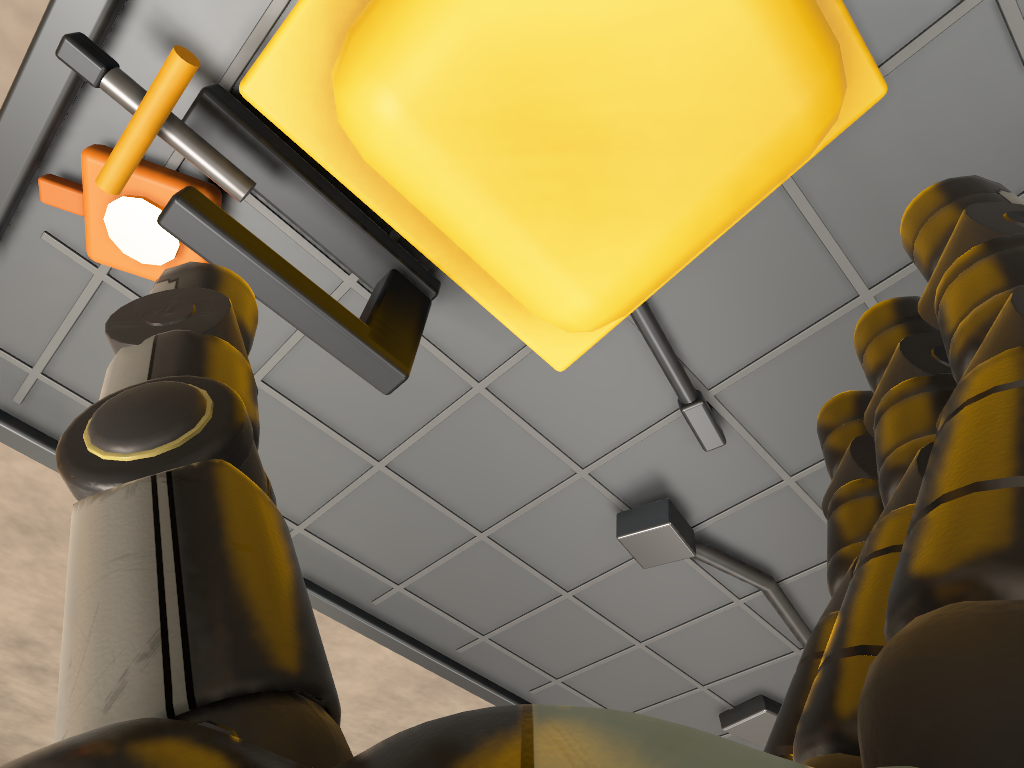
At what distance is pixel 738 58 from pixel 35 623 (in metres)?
3.00

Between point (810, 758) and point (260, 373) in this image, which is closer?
point (810, 758)

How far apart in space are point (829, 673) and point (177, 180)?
46.5cm

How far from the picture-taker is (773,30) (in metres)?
0.27

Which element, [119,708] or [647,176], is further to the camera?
[647,176]

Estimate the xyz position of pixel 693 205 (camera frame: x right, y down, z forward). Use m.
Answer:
(0.096, -0.094, 0.311)

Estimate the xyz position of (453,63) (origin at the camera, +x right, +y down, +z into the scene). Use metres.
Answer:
(-0.026, -0.144, 0.265)

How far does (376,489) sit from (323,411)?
10.8 cm

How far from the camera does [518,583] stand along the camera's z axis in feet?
2.27

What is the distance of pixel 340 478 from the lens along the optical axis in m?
0.60

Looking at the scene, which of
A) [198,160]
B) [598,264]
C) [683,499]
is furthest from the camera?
[683,499]

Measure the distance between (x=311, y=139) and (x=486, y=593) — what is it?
0.54 metres

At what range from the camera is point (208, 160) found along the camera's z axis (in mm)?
353

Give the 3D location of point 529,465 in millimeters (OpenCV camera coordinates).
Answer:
(17, 80, 579)

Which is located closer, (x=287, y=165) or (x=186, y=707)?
(x=186, y=707)

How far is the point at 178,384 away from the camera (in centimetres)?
10.3

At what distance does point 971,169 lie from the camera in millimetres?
400

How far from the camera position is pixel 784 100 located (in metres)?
0.29

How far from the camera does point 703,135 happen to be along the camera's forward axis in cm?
29.2

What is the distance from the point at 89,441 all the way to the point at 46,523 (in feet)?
7.79

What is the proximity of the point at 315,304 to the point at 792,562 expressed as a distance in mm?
578

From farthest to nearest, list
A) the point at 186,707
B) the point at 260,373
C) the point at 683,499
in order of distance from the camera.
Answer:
1. the point at 683,499
2. the point at 260,373
3. the point at 186,707

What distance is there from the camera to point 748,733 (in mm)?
838
